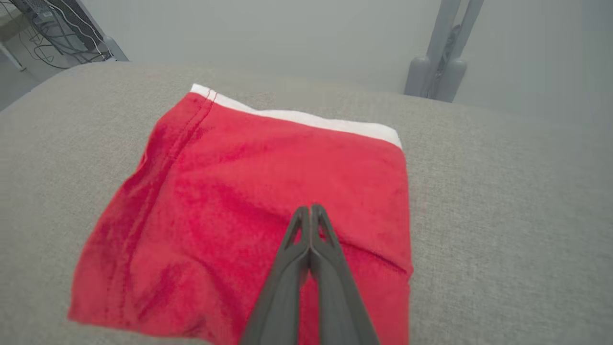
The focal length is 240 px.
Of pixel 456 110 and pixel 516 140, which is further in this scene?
pixel 456 110

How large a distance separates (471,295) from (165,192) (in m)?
0.189

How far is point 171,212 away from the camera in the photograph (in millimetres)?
131

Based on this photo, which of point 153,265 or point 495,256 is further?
point 495,256

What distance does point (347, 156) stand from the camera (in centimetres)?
14.7

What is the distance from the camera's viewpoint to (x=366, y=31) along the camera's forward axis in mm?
489

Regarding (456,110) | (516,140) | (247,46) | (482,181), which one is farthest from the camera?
(247,46)

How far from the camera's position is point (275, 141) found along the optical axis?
0.492 ft

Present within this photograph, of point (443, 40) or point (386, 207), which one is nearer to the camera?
point (386, 207)

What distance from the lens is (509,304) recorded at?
13.2 cm

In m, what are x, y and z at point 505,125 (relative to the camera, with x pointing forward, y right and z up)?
(0.219, 0.190, 0.062)

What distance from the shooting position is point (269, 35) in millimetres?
565

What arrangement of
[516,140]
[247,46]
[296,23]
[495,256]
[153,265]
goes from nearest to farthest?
[153,265] < [495,256] < [516,140] < [296,23] < [247,46]

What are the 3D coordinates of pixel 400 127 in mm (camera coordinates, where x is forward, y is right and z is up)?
(222, 89, 60)

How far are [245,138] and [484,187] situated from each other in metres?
0.179

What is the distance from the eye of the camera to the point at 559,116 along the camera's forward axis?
0.484 metres

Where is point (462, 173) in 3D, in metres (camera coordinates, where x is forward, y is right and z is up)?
(0.186, 0.124, 0.014)

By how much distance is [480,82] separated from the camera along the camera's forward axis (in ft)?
1.628

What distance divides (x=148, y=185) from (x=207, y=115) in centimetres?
5.8

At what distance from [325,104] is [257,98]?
0.079 meters

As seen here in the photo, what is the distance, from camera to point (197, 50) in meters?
0.670

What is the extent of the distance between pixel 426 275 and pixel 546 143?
0.177 metres

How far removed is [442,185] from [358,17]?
456 mm
